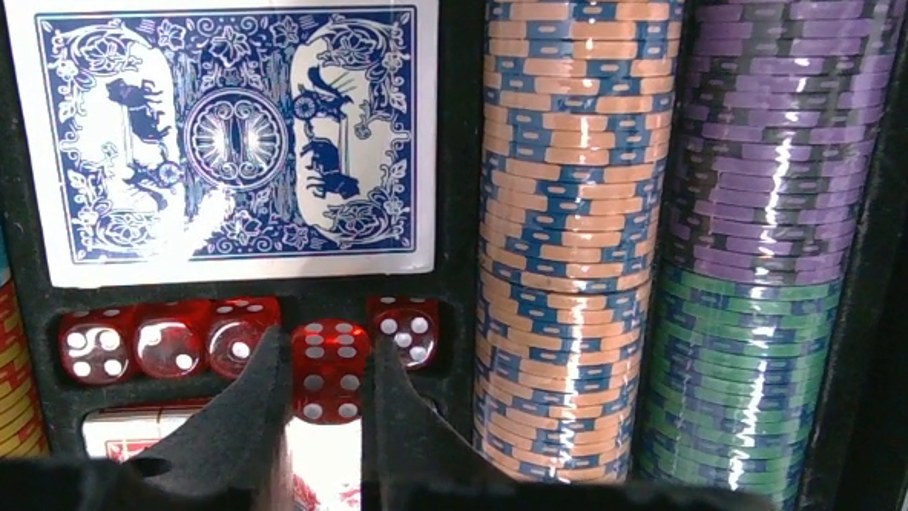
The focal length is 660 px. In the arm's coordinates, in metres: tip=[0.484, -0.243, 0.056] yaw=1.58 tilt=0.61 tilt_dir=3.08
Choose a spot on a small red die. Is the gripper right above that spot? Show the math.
Small red die: pixel (95, 350)
Where the gripper would land: (340, 318)
Gap right in the image ≈ -0.060 m
Gap up in the image ≈ -0.006 m
Image right, in the arm's axes = (cos(yaw), sin(yaw)) = (cos(1.58), sin(1.58)) = (-0.009, 1.000)
Image up, in the arm's axes = (-sin(yaw), cos(yaw)) = (-1.000, -0.009)
Move = gap right × image right + gap up × image up = -0.060 × (-0.009, 1.000) + (-0.006) × (-1.000, -0.009) = (0.007, -0.060) m
Target = tip + move = (0.484, -0.243) + (0.007, -0.060) = (0.491, -0.303) m
Distance to move = √(0.007² + (-0.060)²) = 0.060 m
Lined up (within 0.02 m)? 0.060 ≥ 0.02, so no
